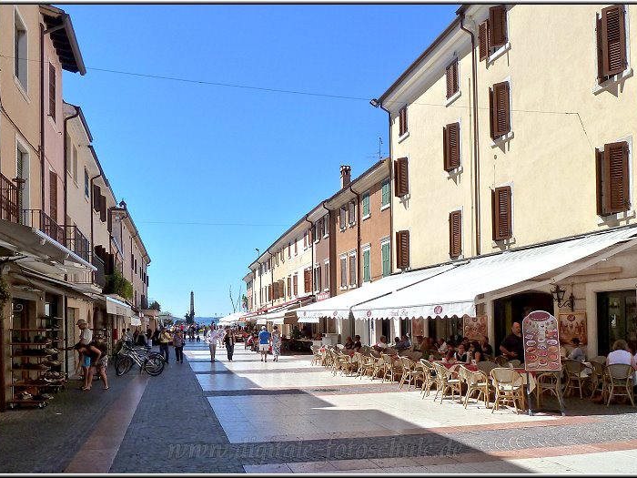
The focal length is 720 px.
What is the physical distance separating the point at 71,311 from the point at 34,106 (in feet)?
25.9

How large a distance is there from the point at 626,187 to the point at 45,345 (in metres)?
12.4

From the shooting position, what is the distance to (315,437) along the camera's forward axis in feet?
33.7

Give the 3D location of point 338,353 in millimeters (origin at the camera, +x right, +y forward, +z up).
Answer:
(658, 23150, -3689)

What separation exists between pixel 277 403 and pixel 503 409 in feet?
14.6

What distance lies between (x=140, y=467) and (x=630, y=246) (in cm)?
943

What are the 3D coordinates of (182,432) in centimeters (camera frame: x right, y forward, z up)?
(-208, 1097, -296)

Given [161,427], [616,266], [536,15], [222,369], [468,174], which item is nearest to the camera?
[161,427]

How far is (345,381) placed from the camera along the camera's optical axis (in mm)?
19760

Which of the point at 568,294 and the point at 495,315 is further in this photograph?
the point at 495,315

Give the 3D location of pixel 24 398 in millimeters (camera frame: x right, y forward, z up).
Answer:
(-5728, 13932, -3099)

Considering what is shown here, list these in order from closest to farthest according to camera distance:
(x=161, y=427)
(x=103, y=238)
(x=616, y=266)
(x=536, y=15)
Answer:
(x=161, y=427), (x=616, y=266), (x=536, y=15), (x=103, y=238)

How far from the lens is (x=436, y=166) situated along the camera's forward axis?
23.5 m

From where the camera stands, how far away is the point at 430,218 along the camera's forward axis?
24109mm

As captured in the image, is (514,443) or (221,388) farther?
(221,388)

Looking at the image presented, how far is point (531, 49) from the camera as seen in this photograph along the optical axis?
17674 mm

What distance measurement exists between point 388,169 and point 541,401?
16.0 metres

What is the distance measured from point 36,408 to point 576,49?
533 inches

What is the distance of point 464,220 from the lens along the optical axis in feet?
70.5

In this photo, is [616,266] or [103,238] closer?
[616,266]

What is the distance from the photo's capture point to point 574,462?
8.14m

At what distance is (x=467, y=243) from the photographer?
21.3m

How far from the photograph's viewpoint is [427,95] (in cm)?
2455
